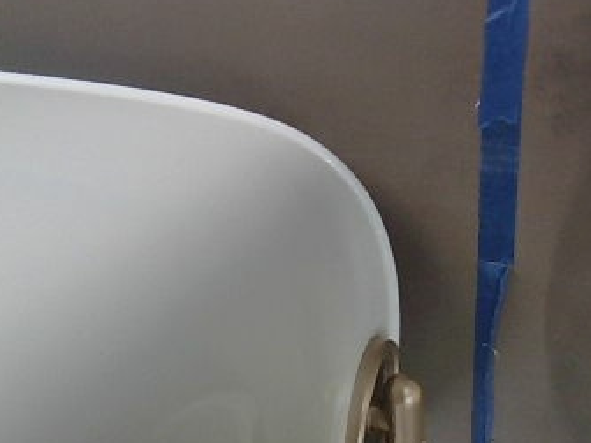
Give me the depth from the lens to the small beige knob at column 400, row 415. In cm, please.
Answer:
I'd estimate 19.7 cm.
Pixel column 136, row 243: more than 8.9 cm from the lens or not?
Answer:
Yep
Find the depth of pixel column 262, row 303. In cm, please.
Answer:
Somewhere near 15.9 cm.
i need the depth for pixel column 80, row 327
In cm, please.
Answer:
I'd say 12.9 cm.
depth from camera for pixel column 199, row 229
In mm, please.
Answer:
Estimated at 158 mm.
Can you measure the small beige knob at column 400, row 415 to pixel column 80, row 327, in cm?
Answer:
About 9.5 cm, straight-line.
